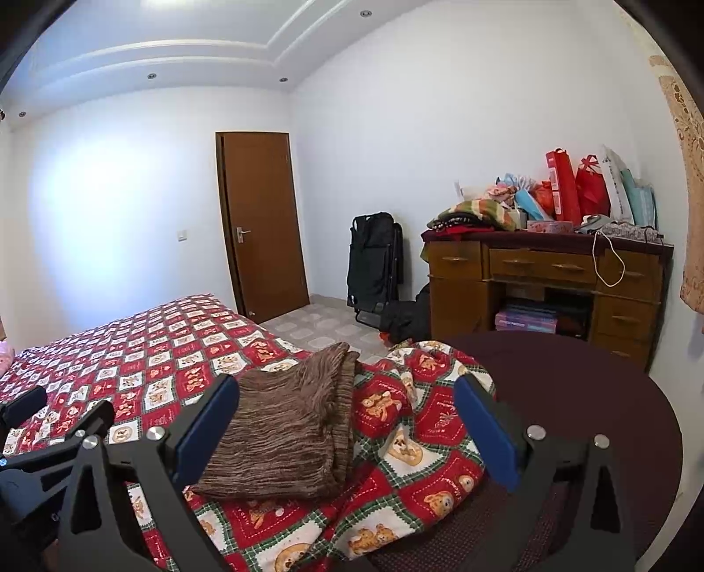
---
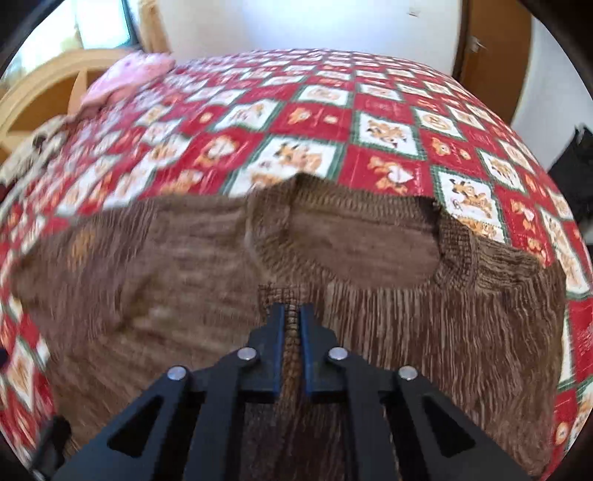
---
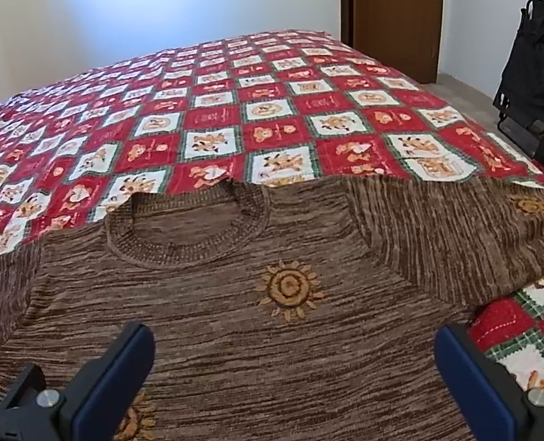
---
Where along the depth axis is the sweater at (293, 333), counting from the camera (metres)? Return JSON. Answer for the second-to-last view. {"result_m": 0.1}
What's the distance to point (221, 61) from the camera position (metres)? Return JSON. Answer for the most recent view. {"result_m": 0.9}
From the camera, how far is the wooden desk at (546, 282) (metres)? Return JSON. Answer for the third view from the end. {"result_m": 0.8}
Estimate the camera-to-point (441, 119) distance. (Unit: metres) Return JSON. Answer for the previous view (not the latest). {"result_m": 0.3}
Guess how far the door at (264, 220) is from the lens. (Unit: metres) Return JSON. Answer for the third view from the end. {"result_m": 2.5}
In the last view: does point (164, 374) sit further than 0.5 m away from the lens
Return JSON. {"result": false}
